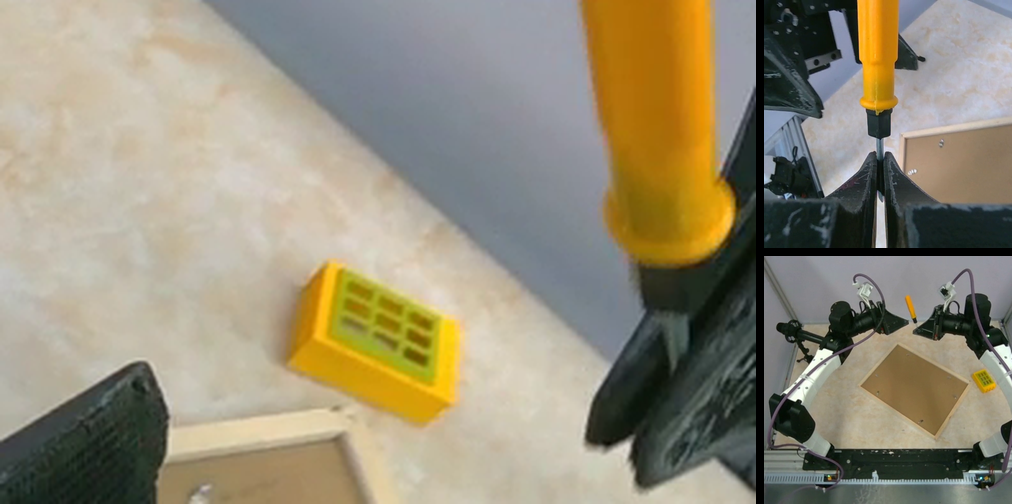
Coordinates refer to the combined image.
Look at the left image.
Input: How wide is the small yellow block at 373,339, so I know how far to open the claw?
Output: About 0.070 m
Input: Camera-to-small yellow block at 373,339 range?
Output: About 0.658 m
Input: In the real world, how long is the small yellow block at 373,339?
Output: About 0.106 m
